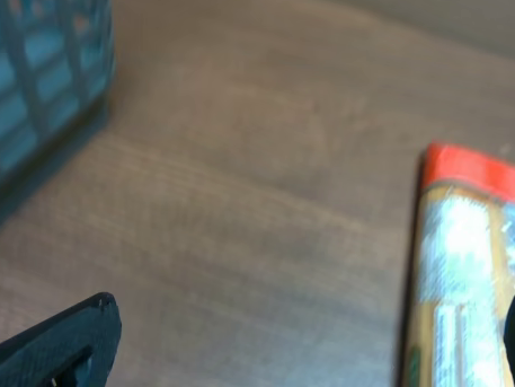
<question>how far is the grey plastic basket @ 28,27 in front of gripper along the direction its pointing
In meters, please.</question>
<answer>approx. 0.122 m</answer>
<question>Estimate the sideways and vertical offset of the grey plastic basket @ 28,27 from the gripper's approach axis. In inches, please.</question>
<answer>5.3 in to the left / 2.5 in up</answer>
